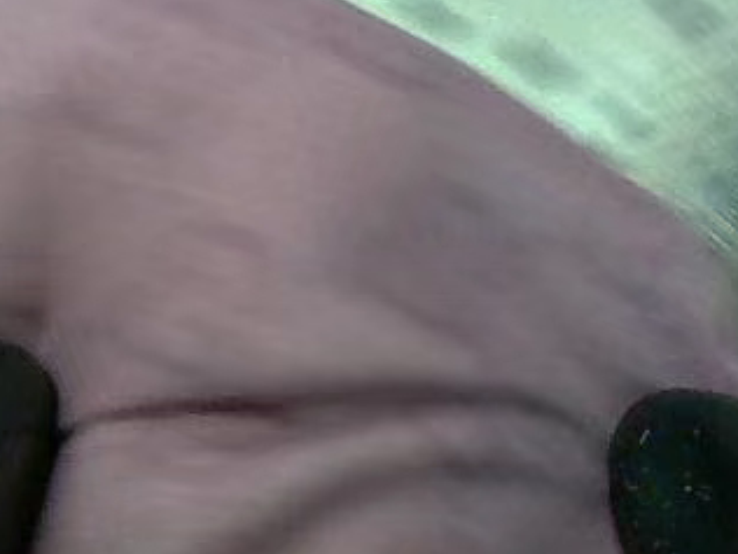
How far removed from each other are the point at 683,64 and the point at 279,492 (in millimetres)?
87

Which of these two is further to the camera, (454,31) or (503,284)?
(454,31)

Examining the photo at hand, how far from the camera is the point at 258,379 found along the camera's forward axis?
8.4 cm

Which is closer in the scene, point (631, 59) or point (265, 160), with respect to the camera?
point (265, 160)

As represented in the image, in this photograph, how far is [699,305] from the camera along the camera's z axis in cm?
10.9

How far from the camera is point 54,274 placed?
8.9cm

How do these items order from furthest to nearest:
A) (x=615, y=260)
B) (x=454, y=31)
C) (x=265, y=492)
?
1. (x=454, y=31)
2. (x=615, y=260)
3. (x=265, y=492)

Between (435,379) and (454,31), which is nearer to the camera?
(435,379)

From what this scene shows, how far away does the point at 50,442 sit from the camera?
0.083m

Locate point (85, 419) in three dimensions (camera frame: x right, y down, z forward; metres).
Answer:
(-0.026, 0.013, 0.085)

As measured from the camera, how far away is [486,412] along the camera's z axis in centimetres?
9.2

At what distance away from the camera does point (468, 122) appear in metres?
0.104

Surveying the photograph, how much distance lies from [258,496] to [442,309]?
1.02 inches

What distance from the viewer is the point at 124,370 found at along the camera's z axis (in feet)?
0.284

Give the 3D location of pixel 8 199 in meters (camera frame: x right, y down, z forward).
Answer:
(-0.035, -0.007, 0.090)

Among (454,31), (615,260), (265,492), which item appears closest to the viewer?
(265,492)

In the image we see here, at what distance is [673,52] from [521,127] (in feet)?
0.122

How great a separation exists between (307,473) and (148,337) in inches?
0.77

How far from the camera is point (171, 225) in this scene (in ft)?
0.289

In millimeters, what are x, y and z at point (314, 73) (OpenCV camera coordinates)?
(-6, -20, 97)

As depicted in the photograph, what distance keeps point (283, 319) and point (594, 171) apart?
45 mm

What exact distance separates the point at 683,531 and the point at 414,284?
34mm

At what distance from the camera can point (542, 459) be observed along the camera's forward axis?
0.311 feet
